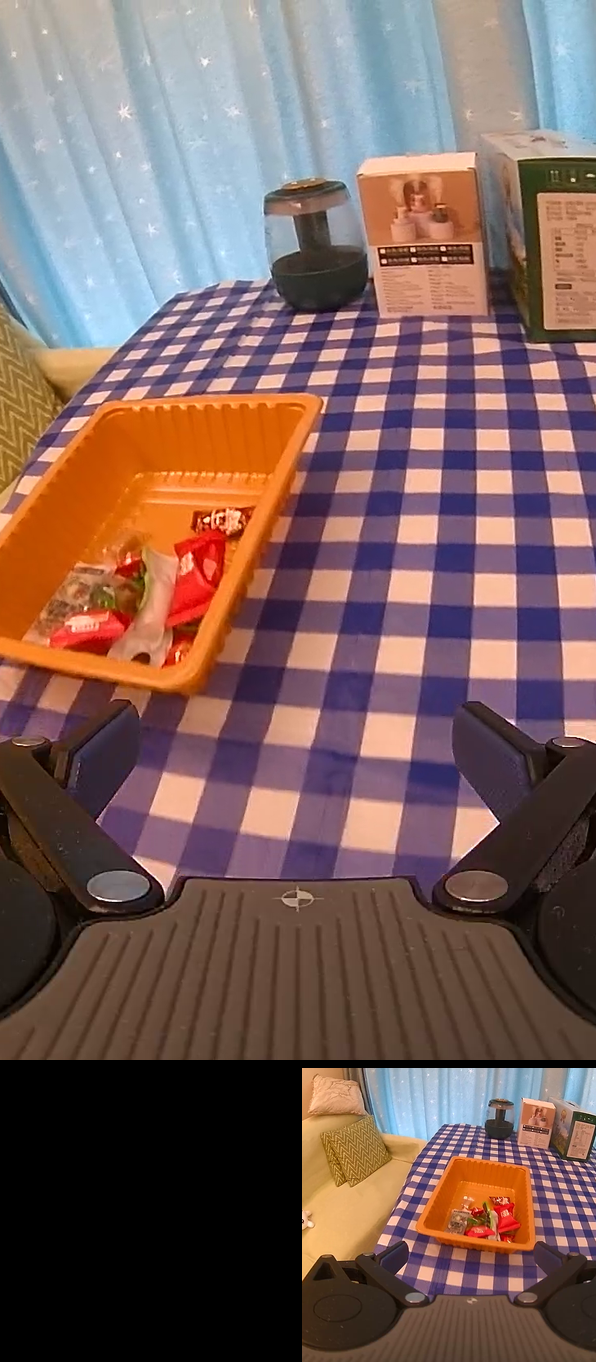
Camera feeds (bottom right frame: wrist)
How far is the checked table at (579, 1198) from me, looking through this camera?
It's roughly 51.4cm from the lens.
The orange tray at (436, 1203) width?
I'd estimate 21.6cm.
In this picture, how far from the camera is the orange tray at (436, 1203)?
It's roughly 39.6cm from the lens.
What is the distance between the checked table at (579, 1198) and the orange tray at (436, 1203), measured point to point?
Around 41.9cm.
